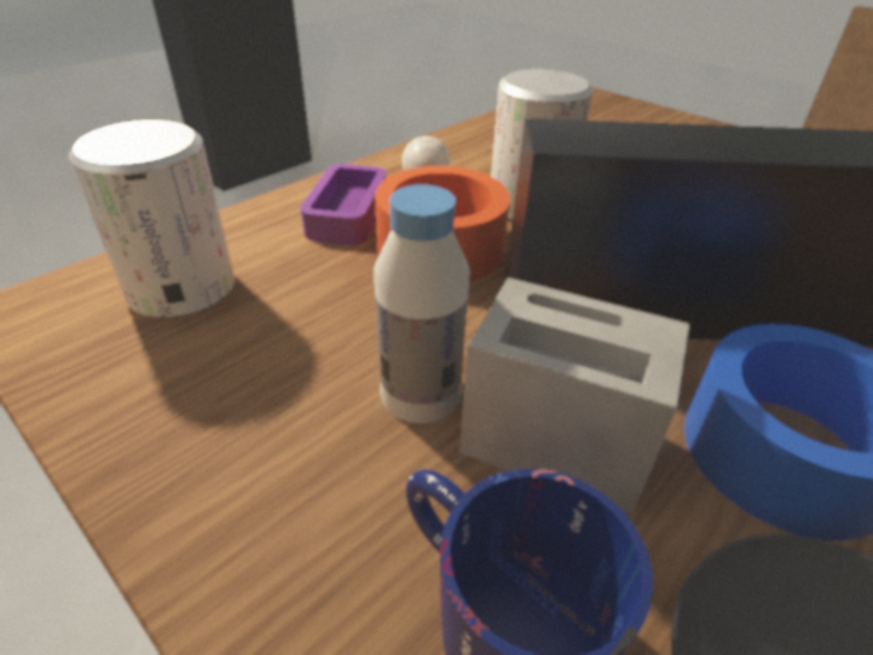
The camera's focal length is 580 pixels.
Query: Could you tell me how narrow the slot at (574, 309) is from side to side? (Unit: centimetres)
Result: 1.0 cm
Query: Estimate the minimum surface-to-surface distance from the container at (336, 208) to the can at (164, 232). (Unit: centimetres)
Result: 6.9 cm
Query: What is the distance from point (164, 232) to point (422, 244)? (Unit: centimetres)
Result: 18.1 cm
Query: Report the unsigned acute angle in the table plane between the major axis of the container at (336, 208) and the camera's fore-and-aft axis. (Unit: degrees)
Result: 8 degrees
